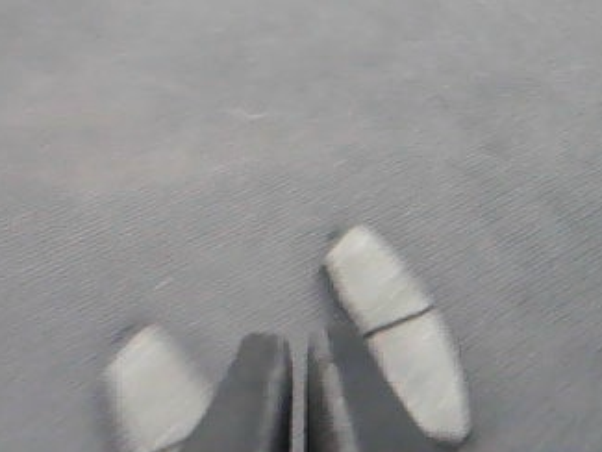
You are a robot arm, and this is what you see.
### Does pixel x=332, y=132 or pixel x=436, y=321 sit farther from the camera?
Pixel x=332, y=132

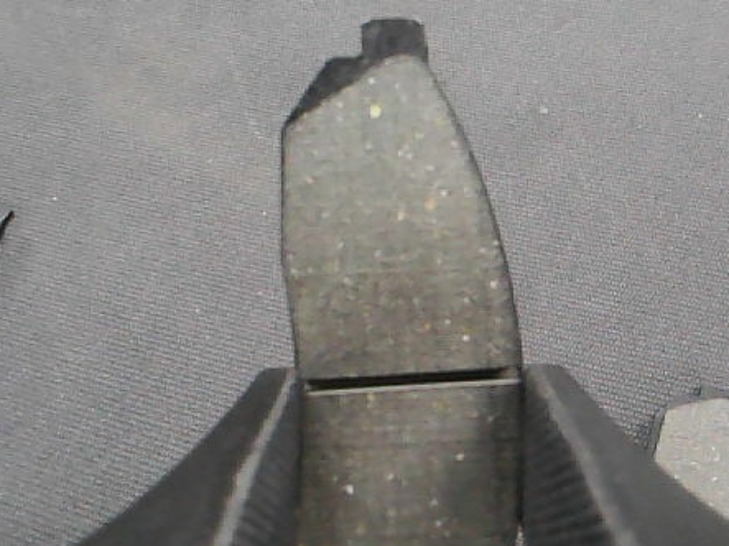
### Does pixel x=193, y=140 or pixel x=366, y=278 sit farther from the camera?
Pixel x=193, y=140

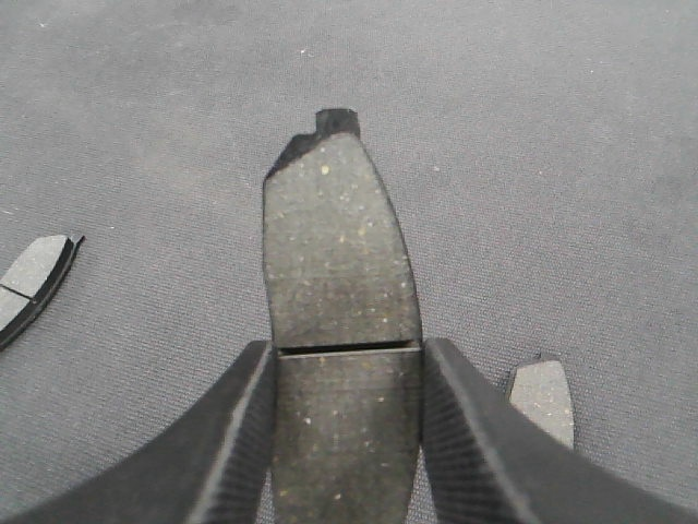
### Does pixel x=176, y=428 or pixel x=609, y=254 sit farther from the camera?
Pixel x=609, y=254

